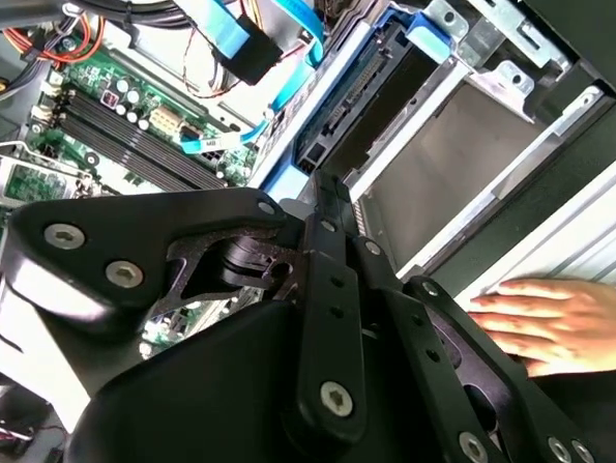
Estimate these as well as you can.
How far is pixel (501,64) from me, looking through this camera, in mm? approx. 153 mm
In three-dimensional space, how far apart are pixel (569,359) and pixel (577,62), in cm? approx. 33.1 cm
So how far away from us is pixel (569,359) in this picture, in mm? approx. 380 mm
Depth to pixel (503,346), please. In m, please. approx. 0.401 m
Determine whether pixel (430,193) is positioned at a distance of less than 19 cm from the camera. no
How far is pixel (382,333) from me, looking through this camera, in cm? approx. 9.6 cm
